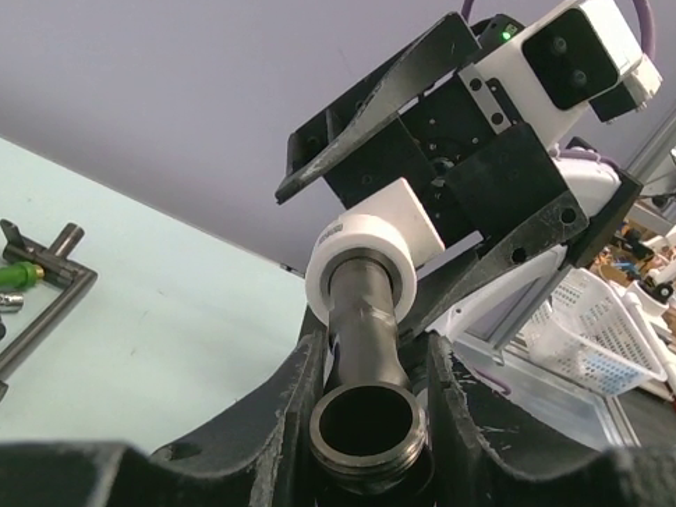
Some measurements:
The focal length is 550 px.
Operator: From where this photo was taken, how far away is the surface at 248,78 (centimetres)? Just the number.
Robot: 75.3
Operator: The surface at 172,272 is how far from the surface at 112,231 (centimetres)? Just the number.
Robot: 9.2
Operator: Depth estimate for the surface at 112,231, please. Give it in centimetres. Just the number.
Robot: 71.0
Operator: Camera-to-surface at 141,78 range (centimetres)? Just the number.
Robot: 76.7
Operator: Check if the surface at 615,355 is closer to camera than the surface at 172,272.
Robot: No
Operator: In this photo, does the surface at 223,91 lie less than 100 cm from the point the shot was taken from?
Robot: Yes
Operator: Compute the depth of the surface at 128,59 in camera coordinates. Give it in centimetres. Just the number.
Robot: 75.7
